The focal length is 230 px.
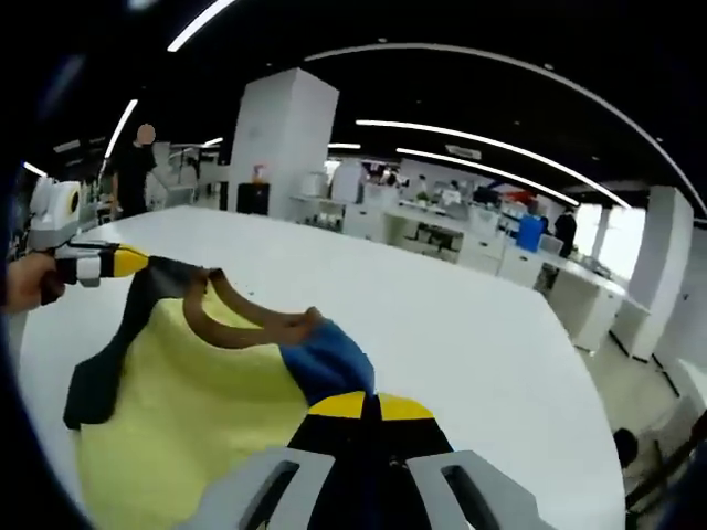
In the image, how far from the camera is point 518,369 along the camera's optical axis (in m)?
0.264

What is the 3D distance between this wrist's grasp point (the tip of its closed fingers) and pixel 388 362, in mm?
154

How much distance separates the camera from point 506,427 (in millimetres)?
179

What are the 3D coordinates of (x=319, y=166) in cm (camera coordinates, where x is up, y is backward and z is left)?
(177.9, -323.5, 69.1)

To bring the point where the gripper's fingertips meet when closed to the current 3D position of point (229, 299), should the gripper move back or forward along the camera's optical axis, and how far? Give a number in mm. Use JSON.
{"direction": "forward", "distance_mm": 38}

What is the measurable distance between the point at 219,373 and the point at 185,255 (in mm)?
559

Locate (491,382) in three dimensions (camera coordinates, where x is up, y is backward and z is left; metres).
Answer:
(-0.124, -0.242, -0.156)

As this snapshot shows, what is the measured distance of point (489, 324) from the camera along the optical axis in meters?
0.407

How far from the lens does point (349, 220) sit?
2286 mm

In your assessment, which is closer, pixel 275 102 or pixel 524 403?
pixel 524 403

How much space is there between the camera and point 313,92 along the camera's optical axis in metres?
2.427

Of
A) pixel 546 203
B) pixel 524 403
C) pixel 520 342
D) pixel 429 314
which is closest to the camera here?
pixel 524 403

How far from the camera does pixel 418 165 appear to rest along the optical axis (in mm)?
5074

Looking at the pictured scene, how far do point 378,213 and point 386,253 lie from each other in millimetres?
1521

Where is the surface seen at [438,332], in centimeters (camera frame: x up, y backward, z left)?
(-8.2, -36.5, -11.9)

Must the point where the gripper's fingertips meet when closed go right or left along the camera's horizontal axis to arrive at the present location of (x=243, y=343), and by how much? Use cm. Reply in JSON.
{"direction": "left", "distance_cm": 8.9}

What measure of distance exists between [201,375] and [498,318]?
1.642ft

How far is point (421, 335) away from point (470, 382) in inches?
4.91

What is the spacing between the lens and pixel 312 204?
2839mm

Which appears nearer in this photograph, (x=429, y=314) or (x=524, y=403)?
(x=524, y=403)

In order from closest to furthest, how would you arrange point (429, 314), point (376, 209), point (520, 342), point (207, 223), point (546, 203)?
1. point (520, 342)
2. point (429, 314)
3. point (207, 223)
4. point (376, 209)
5. point (546, 203)

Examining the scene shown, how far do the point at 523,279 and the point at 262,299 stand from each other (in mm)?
2133

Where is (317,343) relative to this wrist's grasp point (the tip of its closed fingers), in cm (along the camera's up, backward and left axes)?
(1.9, -0.5, 3.9)

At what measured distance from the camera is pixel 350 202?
2315 mm

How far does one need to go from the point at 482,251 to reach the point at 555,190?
459.7cm

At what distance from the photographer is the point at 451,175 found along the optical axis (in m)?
4.903

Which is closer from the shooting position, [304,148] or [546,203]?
[304,148]
